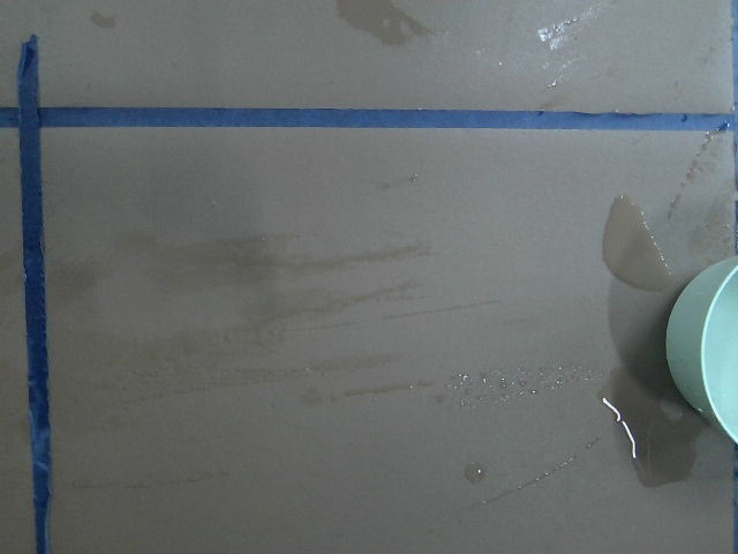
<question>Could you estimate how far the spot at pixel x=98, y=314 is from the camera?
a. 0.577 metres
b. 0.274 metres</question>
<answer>b</answer>
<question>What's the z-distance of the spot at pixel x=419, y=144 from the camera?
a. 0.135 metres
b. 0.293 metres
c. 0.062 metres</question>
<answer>b</answer>
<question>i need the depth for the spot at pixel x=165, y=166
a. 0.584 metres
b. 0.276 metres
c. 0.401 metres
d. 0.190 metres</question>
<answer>b</answer>
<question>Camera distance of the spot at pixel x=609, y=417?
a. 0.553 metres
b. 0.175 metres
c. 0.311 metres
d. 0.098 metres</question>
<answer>c</answer>
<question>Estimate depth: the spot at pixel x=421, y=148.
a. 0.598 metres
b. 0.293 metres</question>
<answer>b</answer>
